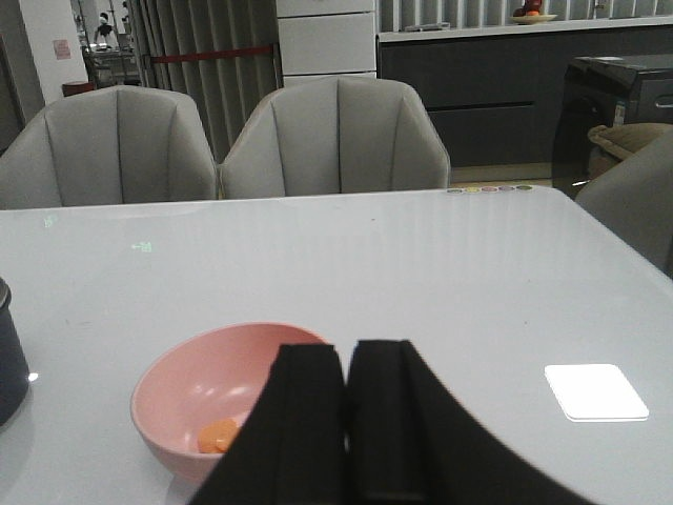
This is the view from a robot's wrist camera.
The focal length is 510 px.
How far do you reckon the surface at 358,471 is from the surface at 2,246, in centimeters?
84.2 centimeters.
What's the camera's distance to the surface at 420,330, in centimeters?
48.7 centimeters.
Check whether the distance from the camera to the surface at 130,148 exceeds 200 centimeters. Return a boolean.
False
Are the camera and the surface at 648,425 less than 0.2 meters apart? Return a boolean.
False
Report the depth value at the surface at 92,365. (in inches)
18.3 inches.
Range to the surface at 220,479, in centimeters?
7.0 centimeters.
